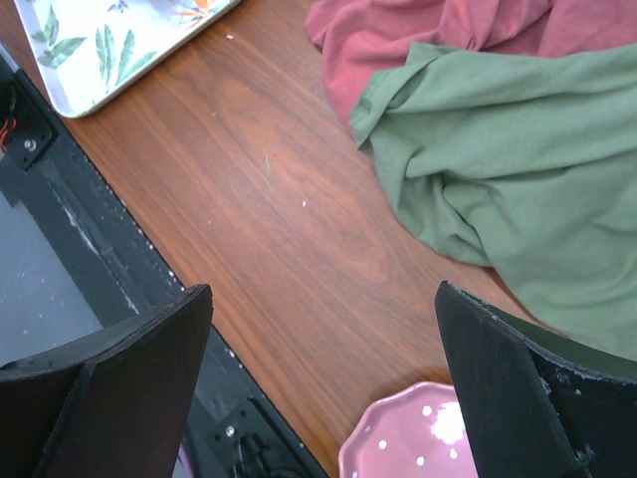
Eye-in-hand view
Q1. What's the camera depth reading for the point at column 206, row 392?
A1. 16.2 inches.

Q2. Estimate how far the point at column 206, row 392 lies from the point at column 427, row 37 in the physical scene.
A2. 15.5 inches.

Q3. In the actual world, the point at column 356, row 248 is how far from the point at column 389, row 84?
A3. 6.0 inches.

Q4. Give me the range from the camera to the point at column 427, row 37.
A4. 11.8 inches.

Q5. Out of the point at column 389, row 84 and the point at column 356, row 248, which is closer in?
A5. The point at column 389, row 84.

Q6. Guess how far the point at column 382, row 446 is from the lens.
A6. 13.8 inches.

